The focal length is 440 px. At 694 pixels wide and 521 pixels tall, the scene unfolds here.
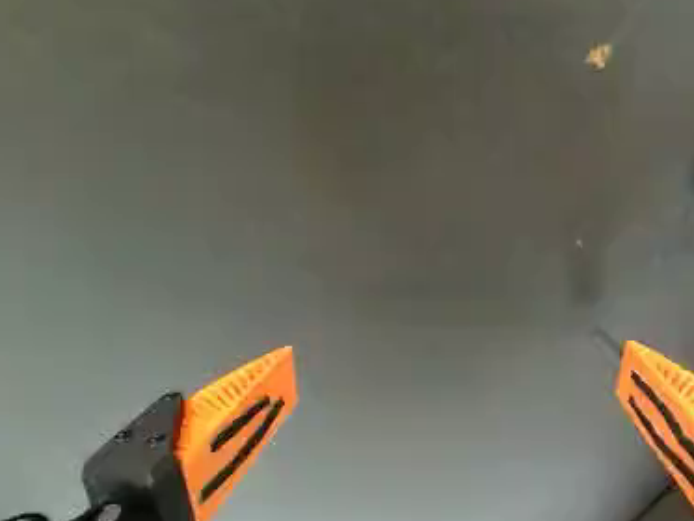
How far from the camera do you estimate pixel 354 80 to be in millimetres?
153

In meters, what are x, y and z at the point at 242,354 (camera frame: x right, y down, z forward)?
(-0.053, 0.050, 0.260)

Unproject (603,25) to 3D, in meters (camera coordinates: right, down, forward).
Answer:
(0.078, -0.074, 0.123)

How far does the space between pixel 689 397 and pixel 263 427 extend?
0.492 ft

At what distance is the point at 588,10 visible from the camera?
0.399ft

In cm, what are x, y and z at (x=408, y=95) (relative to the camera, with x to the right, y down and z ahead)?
(2.1, -5.7, 15.3)

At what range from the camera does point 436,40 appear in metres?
0.138

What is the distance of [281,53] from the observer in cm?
15.2

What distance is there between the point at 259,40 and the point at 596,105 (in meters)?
0.114

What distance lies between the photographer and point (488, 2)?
0.128m

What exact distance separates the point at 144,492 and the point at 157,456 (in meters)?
0.010

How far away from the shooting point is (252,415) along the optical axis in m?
0.174

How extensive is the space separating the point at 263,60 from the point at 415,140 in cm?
5.6

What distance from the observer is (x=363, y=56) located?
0.482 ft

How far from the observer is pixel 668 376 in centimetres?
13.1

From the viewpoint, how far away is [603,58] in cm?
12.9

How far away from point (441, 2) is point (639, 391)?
155 millimetres
